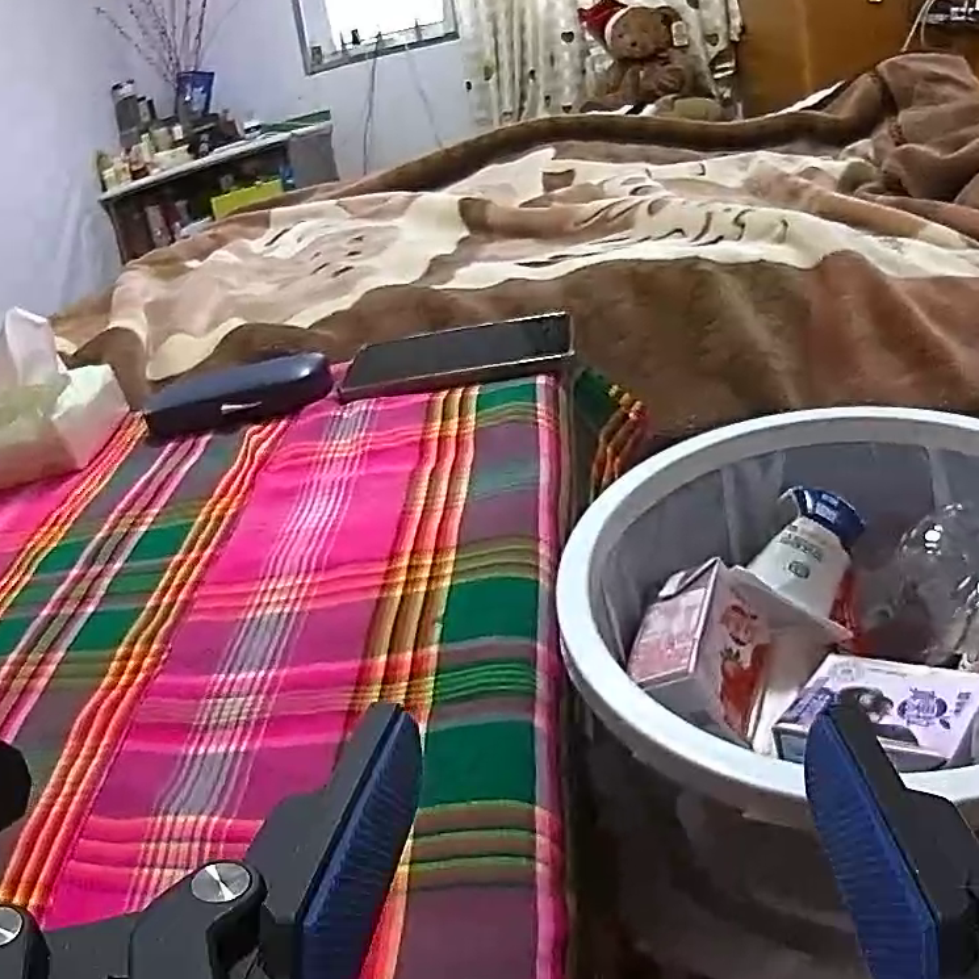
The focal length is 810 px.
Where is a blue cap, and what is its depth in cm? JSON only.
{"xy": [810, 501], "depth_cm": 35.6}
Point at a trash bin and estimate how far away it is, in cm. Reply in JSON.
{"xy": [715, 833], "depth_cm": 23.3}
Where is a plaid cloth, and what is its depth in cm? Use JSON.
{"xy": [182, 626], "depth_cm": 31.7}
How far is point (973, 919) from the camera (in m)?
0.069
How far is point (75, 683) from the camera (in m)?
0.293
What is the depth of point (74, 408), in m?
0.495
